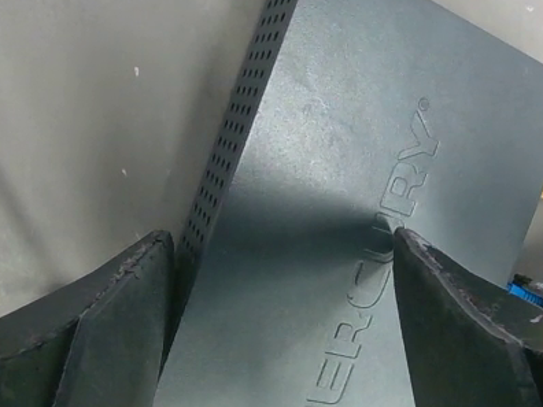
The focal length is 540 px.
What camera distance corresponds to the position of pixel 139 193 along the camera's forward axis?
0.495ft

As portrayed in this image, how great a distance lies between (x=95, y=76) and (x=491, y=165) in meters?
0.113

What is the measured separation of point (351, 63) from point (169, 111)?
0.171 feet

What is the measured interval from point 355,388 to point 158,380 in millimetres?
56

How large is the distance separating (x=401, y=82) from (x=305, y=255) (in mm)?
51

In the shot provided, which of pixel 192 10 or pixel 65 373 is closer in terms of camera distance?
pixel 65 373

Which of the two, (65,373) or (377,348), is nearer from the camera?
(65,373)

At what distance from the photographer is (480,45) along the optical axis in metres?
0.143

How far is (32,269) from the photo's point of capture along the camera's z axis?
0.479 feet

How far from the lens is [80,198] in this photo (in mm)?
146

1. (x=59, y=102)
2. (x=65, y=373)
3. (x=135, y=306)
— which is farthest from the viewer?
(x=59, y=102)

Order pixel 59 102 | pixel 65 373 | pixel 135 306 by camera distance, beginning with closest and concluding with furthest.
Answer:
1. pixel 65 373
2. pixel 135 306
3. pixel 59 102

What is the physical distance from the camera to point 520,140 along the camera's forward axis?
15.4cm

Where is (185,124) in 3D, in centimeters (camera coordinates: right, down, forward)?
(-2.4, -2.2, 15.0)

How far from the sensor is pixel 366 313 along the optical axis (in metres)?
0.150

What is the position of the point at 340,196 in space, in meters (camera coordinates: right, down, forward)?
(0.018, -0.002, 0.139)

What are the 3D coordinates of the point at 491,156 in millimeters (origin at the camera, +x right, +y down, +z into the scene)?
(63, -13, 152)

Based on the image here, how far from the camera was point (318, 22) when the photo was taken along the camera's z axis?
0.127 m

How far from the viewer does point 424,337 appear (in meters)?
0.117

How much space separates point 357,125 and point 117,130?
64mm

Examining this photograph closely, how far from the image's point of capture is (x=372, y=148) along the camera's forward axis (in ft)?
0.455

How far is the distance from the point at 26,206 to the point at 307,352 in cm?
8.5
